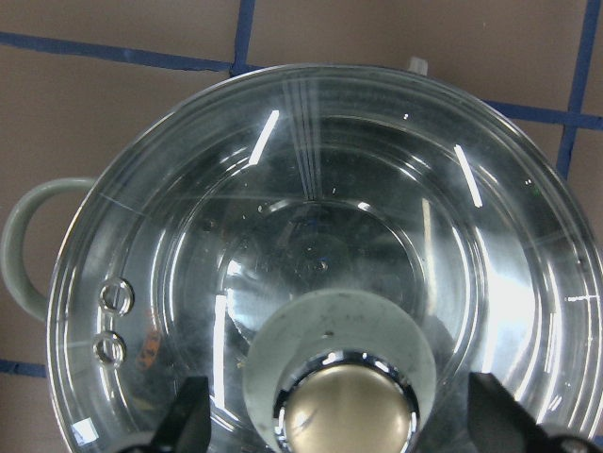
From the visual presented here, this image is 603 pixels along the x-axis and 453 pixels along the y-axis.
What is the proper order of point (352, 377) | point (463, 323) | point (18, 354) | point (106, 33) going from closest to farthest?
point (352, 377)
point (463, 323)
point (106, 33)
point (18, 354)

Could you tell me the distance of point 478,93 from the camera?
308mm

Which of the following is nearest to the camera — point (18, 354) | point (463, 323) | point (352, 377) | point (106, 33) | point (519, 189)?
point (352, 377)

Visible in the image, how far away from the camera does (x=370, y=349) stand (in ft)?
0.442

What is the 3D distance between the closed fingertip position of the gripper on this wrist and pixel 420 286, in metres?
0.132

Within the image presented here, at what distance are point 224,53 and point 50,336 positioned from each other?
213 mm

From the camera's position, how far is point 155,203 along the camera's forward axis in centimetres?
20.3

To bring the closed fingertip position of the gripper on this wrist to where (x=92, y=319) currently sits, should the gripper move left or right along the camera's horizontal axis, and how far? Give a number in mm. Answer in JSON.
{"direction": "left", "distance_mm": 106}

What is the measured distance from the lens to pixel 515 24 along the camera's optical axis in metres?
0.303

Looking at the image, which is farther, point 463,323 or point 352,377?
point 463,323

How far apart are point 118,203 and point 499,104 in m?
0.260

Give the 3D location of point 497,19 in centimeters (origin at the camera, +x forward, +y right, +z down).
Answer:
(30.3, 13.5, -14.4)

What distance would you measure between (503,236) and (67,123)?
0.961 feet

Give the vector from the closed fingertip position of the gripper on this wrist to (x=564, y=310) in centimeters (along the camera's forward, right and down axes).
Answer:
(3.7, 10.6, -2.0)

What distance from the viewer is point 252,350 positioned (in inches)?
6.26

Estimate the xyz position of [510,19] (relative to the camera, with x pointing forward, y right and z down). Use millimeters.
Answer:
(303, 143, -144)

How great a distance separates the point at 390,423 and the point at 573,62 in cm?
29.7

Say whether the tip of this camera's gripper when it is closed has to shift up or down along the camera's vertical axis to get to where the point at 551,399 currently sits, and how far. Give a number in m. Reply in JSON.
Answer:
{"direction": "down", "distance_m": 0.022}

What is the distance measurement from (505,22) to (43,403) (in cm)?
43.7

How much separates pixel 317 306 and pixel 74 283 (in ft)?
0.361

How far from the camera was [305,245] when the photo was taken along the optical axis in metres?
0.274

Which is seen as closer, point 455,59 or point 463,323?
point 463,323

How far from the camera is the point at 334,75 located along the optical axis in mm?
183

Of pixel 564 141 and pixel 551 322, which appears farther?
pixel 564 141

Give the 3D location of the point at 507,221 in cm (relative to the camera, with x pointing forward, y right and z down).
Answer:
(20.9, 9.7, -0.2)

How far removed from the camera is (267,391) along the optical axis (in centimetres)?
15.1

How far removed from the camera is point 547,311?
20.3 cm
